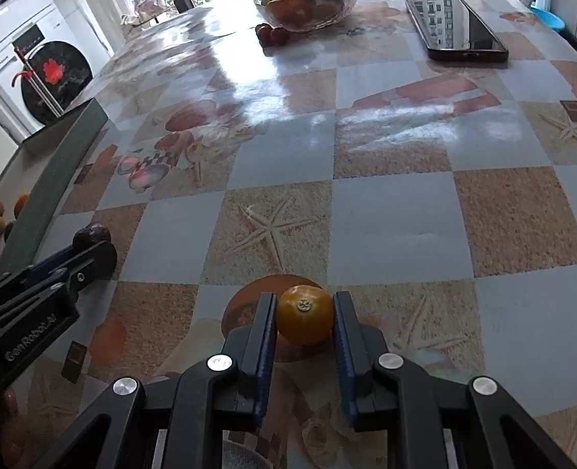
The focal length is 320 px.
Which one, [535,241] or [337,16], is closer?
[535,241]

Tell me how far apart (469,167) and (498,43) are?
0.514 ft

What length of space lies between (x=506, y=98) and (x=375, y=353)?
0.200 meters

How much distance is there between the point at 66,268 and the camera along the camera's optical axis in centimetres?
14.2

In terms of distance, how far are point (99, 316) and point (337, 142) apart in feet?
0.599

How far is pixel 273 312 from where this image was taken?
0.106 meters

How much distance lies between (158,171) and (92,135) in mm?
172

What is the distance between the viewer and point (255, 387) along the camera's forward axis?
7.0cm

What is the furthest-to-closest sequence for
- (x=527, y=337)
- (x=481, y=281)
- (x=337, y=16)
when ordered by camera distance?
(x=337, y=16) > (x=481, y=281) > (x=527, y=337)

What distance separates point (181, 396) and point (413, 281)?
102 mm

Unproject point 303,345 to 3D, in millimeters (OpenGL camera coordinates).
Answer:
(6, -42, -114)

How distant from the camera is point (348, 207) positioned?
157mm

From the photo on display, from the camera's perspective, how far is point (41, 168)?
0.332 m

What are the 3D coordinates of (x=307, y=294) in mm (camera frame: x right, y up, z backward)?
(7, -22, -112)

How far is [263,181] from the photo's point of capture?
0.184m

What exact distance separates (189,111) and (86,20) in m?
1.857

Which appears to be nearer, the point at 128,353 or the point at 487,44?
the point at 128,353

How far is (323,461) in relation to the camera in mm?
95

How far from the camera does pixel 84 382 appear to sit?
0.463 feet

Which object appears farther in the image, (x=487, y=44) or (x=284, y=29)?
(x=284, y=29)

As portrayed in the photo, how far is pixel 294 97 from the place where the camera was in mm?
225

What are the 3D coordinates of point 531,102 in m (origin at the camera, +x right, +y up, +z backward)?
(0.169, 0.091, -0.157)

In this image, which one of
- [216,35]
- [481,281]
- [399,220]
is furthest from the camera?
[216,35]
